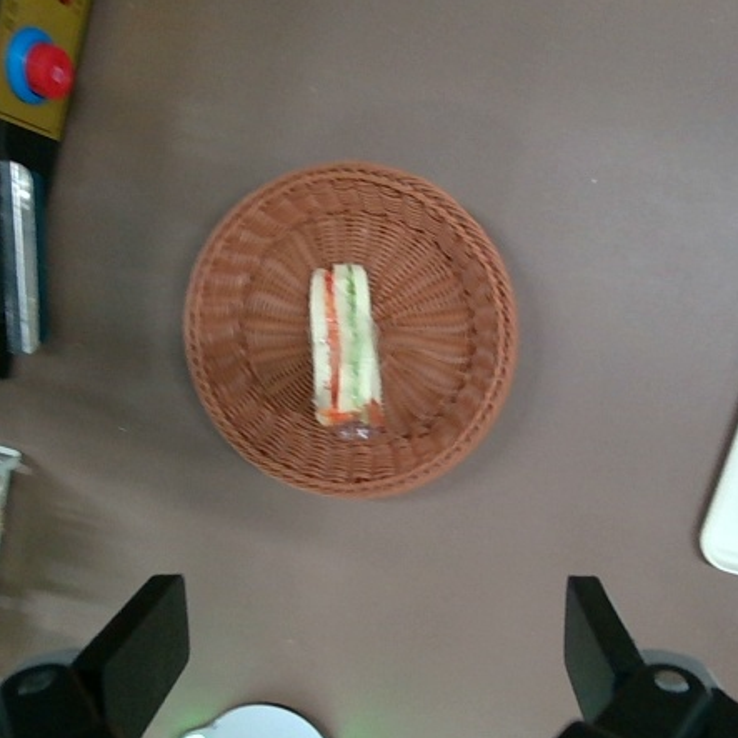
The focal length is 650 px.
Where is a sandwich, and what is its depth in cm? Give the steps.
Pixel: (344, 345)
Opposite edges: (312, 351), (377, 347)
Size in pixels = √((377 − 312)² + (351 − 347)²) = 65 px
True size ≈ 5.3 cm
Distance from the camera = focal length × true size ÷ size in pixels = 650 × 5.3 ÷ 65 = 53.0 cm
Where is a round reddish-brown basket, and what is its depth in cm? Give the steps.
Pixel: (250, 239)
Opposite edges: (184, 330), (517, 330)
Size in pixels = 517 − 184 = 333 px
True size ≈ 29.5 cm
Distance from the camera = focal length × true size ÷ size in pixels = 650 × 29.5 ÷ 333 = 57.6 cm
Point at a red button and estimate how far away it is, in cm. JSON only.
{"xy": [47, 70], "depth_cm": 52.5}
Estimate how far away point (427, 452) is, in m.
0.59
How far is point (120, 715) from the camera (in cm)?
11.6
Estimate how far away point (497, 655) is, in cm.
66.7
